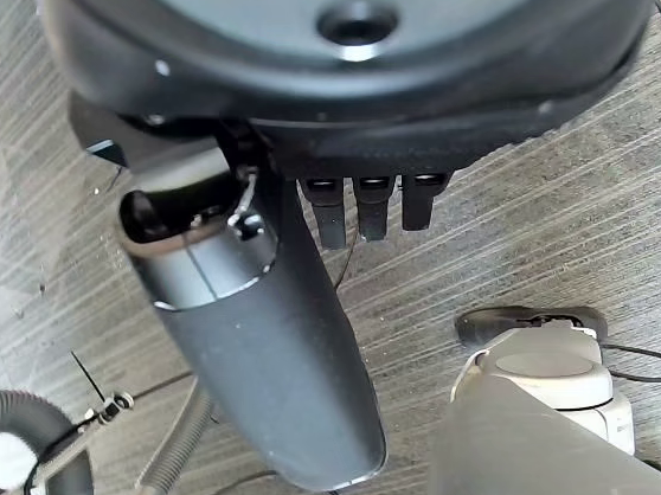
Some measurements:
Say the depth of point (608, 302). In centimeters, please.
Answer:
Somewhere near 50.8 centimeters.
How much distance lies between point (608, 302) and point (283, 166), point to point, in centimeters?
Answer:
I'd say 60.9 centimeters.
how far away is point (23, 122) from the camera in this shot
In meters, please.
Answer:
Roughly 0.989 meters.
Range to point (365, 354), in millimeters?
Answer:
637 millimeters or so.
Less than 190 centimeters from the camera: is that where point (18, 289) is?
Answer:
yes
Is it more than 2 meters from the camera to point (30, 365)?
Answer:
no
